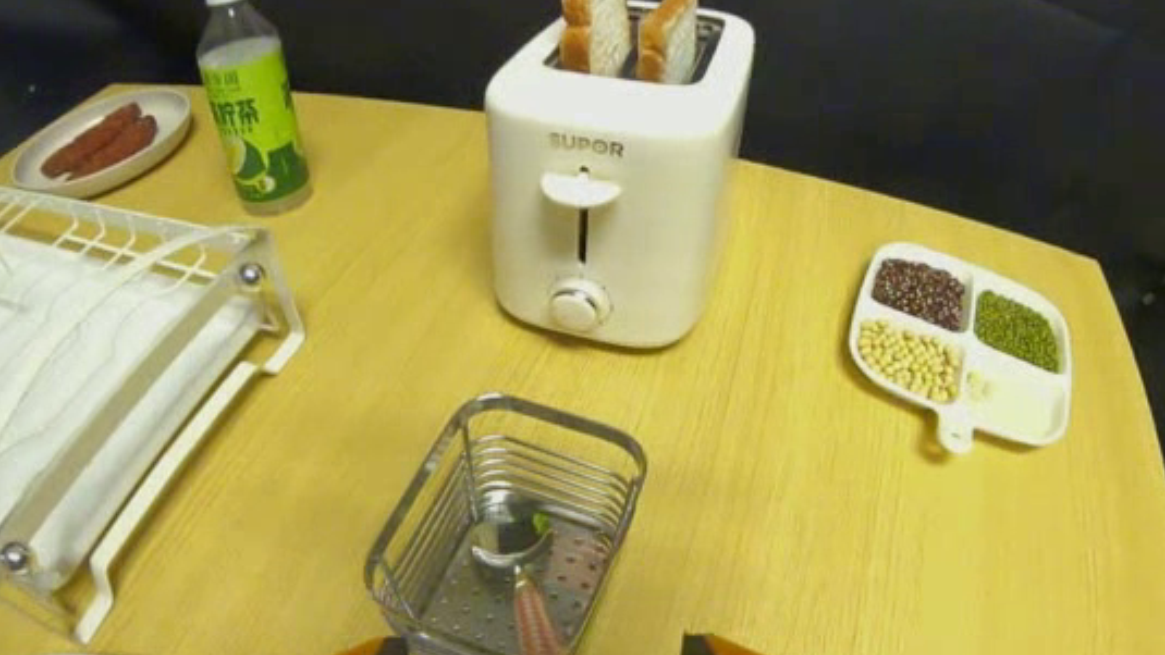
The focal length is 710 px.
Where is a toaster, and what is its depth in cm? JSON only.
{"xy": [612, 146], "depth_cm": 30.1}
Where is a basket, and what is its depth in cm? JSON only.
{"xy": [11, 364], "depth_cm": 37.6}
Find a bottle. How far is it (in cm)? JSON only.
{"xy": [244, 64], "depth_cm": 40.4}
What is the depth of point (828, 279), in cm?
44.0
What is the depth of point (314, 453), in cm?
34.7
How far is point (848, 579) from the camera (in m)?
0.294
